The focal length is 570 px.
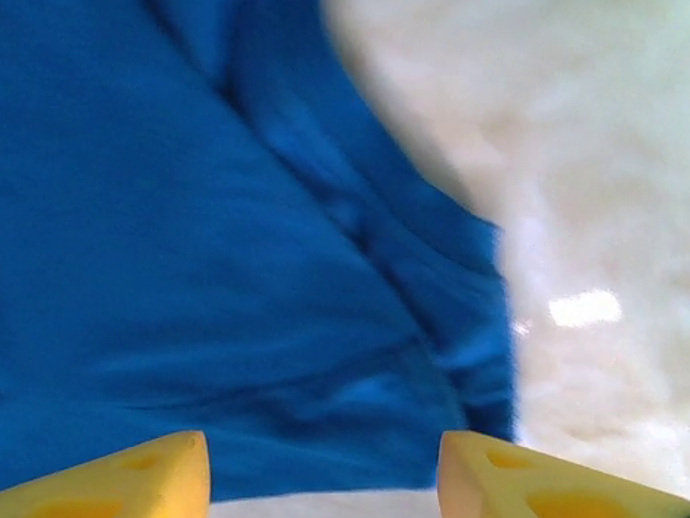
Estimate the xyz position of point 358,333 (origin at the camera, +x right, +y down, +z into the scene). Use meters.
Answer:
(0.004, 0.025, 0.198)

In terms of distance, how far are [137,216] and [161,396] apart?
7.2 cm

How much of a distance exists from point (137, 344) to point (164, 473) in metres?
0.148

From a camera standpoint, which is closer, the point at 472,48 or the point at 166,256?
the point at 472,48

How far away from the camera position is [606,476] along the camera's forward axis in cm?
7.5

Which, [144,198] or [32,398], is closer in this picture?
[144,198]

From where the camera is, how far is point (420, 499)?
0.231 m

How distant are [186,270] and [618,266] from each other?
145mm

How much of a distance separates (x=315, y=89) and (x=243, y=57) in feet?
0.083

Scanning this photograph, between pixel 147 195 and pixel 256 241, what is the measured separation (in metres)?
0.041

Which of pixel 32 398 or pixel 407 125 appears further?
pixel 32 398

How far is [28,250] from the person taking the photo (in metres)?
0.203

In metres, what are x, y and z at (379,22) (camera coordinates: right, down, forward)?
(0.010, -0.072, 0.171)

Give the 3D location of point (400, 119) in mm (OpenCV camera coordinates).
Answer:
(17, -44, 180)

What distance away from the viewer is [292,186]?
7.30 inches

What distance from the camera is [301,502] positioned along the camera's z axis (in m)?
0.239

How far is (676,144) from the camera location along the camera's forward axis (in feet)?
0.569

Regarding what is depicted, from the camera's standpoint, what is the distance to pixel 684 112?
17.0cm

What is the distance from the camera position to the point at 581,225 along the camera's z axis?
18.5 centimetres

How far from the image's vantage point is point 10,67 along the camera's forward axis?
18.1 centimetres

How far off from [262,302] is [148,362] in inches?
2.10
